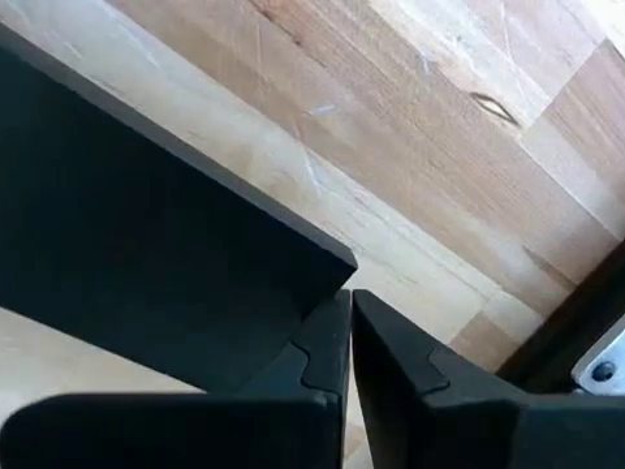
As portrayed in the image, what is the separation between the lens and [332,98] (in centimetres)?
13.0

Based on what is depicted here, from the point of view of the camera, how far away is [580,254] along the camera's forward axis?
0.170 metres

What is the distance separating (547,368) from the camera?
17.2 centimetres

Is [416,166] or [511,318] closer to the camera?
[416,166]

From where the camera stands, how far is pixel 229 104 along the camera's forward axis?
12.6 cm

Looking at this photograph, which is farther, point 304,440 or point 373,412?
point 373,412

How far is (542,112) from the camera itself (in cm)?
14.4

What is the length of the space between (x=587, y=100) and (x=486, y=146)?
0.128ft

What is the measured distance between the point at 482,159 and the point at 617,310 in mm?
82

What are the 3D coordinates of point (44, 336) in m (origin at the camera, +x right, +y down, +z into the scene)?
(-0.093, 0.035, 0.144)

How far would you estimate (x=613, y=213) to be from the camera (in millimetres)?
165

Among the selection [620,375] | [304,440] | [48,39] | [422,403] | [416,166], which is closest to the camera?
[304,440]

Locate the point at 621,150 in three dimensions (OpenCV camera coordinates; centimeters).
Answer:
(11.5, -3.1, 15.5)

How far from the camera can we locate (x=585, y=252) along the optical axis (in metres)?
0.170

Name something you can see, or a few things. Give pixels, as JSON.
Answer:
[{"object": "lid strip", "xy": [90, 248]}]

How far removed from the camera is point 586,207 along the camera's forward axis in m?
0.162

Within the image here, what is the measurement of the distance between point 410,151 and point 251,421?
122mm

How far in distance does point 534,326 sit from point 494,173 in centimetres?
7.5
